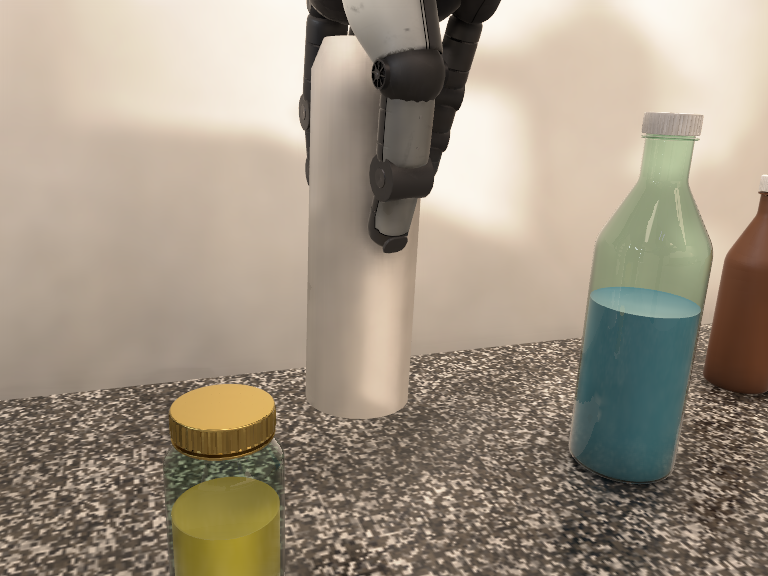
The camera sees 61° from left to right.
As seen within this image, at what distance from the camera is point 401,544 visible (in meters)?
0.464

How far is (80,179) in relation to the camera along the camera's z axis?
0.704 meters

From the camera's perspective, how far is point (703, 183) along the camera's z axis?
1.013 meters

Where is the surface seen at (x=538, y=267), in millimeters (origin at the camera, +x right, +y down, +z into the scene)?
(224, -30, 947)

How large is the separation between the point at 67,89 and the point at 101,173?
9.0cm

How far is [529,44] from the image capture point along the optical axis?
2.773 feet

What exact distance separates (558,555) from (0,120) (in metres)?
0.658

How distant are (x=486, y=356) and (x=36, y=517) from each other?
51.4 cm

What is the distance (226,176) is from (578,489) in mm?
503

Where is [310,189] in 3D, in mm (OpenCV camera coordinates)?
(-51, -69, 454)

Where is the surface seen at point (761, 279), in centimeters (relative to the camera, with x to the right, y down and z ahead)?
(40.1, -0.9, 69.3)

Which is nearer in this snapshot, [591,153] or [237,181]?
[237,181]

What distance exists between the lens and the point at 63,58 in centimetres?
66.7

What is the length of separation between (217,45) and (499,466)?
0.528 m

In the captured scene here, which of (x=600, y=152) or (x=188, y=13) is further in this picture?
(x=600, y=152)

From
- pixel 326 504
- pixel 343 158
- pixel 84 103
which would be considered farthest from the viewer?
pixel 84 103

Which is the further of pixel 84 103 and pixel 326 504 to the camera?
pixel 84 103

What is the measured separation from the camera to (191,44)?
2.315 feet

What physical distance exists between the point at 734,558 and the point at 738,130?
0.759 meters

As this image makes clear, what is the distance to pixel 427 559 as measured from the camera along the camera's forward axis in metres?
0.450

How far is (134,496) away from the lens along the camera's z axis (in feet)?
1.662

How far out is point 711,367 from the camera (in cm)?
74.9

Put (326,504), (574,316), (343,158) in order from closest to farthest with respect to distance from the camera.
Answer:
1. (343,158)
2. (326,504)
3. (574,316)
